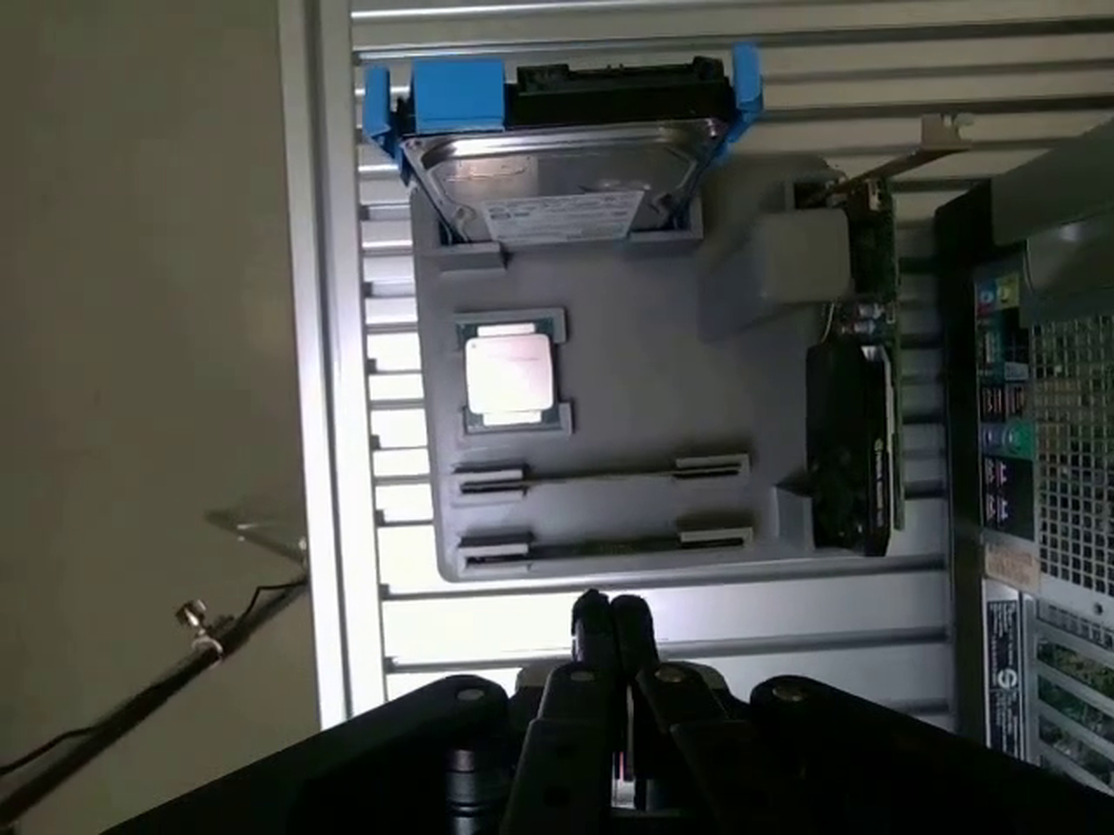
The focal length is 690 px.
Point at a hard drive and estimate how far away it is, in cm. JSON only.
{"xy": [563, 155], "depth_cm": 21.3}
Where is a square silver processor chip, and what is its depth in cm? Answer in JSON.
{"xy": [509, 369], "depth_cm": 33.7}
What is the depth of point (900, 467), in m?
0.281
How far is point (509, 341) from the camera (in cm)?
33.7
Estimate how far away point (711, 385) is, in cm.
35.0
